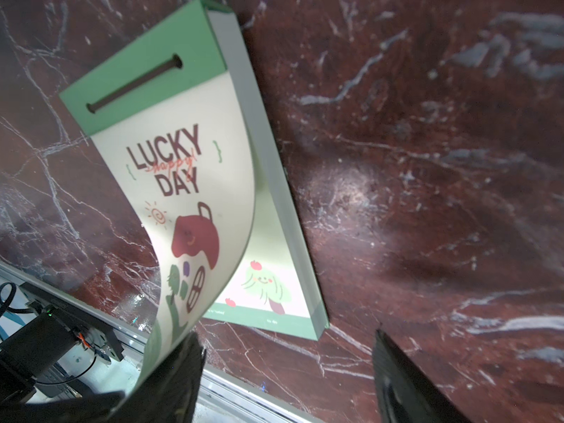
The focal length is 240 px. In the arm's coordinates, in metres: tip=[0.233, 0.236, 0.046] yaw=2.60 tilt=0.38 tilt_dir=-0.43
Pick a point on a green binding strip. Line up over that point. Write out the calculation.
Green binding strip: pixel (142, 70)
Going straight down, the gripper lands at: (306, 292)
Gap right in the picture ≈ -0.063 m
Gap up in the picture ≈ 0.089 m
Picture right, in the arm's axes = (cos(yaw), sin(yaw)) = (cos(2.60), sin(2.60)) = (-0.857, 0.516)
Picture up, in the arm's axes = (-sin(yaw), cos(yaw)) = (-0.516, -0.857)
Move = gap right × picture right + gap up × picture up = -0.063 × (-0.857, 0.516) + 0.089 × (-0.516, -0.857) = (0.008, -0.109) m
Target = tip + move = (0.233, 0.236) + (0.008, -0.109) = (0.241, 0.127) m
Length of the move = √(0.008² + (-0.109)²) = 0.109 m
Already lined up (within 0.02 m)? 0.109 ≥ 0.02, so no
